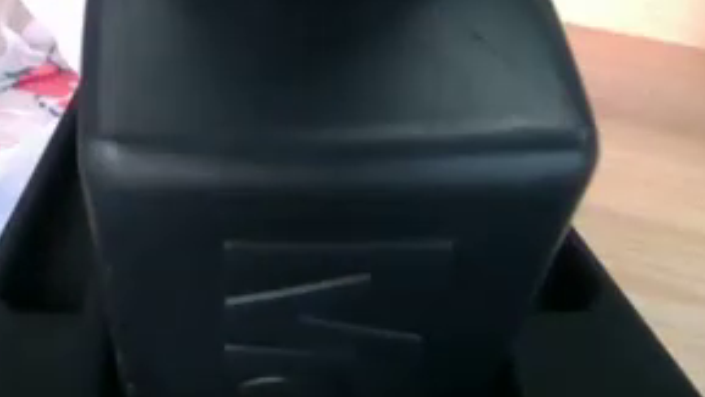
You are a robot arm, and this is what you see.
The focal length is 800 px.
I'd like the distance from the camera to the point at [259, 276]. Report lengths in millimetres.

63 mm

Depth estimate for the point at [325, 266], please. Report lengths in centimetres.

6.3 cm

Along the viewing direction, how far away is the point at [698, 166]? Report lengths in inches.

17.9 in

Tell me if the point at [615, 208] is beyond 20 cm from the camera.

Yes

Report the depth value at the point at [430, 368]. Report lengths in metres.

0.076 m

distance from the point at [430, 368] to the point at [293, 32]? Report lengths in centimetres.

3.3 cm

